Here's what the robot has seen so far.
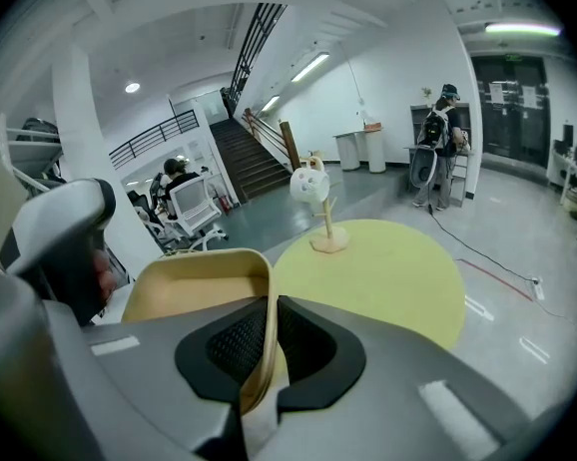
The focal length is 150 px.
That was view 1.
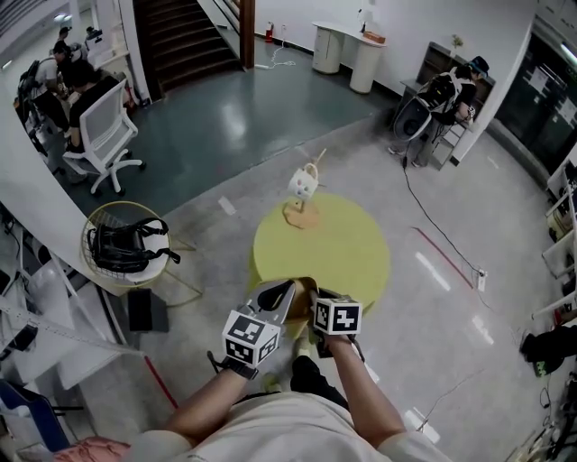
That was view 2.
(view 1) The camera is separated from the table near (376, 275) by 0.41 m.
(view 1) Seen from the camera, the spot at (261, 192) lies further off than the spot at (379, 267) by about 2.66 m.
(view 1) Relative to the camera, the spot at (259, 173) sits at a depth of 3.29 m.
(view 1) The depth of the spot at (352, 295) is 0.38 m.
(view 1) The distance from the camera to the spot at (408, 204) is 1.80 m.
